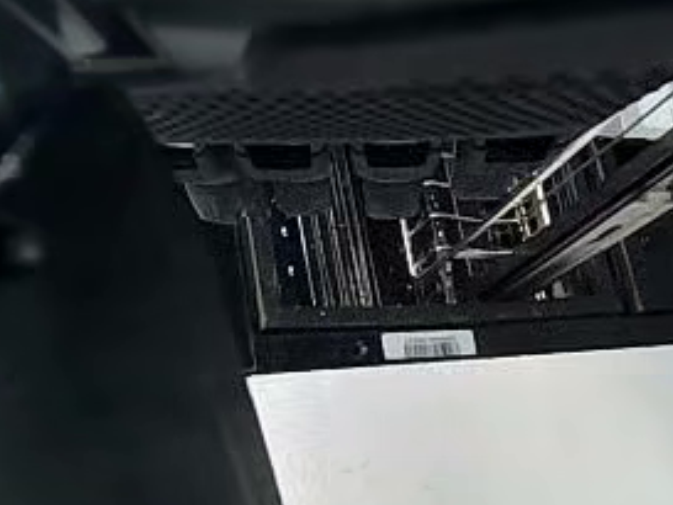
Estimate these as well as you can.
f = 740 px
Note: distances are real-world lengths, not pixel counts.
Between point (432, 60) and point (314, 70), the distance is 0.4 inches.
From the look of it, point (314, 70) is 2.5 inches from the camera.
Between point (92, 213) and point (459, 102), the greater distance from the camera belongs to point (459, 102).
The direct distance between point (232, 77) and point (183, 375) works out to 1.0 inches.
